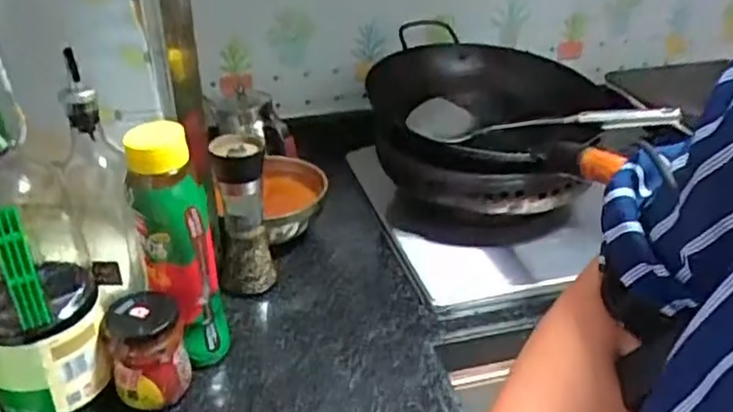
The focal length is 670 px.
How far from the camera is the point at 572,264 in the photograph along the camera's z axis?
0.90 meters

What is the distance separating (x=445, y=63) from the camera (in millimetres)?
1032

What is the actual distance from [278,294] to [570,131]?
42.1cm

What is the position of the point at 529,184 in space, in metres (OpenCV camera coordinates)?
(0.191, -0.025, 0.791)

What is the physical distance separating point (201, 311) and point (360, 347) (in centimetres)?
17.4

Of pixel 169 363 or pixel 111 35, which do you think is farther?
pixel 111 35

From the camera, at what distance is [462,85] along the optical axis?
98.8 cm

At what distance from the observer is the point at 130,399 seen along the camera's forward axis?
2.027 feet

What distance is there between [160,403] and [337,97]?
655 millimetres

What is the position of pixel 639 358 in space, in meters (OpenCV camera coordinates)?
(0.150, 0.084, 0.371)

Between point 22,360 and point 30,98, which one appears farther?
point 30,98

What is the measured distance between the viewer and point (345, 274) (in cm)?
84.6

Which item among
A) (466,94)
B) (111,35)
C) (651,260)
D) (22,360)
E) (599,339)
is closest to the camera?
(651,260)

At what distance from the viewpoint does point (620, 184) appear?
0.37 meters

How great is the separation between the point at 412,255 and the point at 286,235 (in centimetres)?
18.5

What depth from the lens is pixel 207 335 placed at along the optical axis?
678mm

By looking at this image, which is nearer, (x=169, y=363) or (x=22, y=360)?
(x=22, y=360)

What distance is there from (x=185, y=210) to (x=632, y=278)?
39.6cm

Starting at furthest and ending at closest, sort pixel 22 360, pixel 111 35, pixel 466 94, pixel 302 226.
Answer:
pixel 466 94 > pixel 302 226 > pixel 111 35 > pixel 22 360

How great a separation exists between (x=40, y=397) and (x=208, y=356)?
15.5cm

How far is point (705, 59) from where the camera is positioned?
48.34 inches

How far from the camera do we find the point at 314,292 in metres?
0.83

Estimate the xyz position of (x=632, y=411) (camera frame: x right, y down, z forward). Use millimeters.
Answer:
(142, 110, 359)
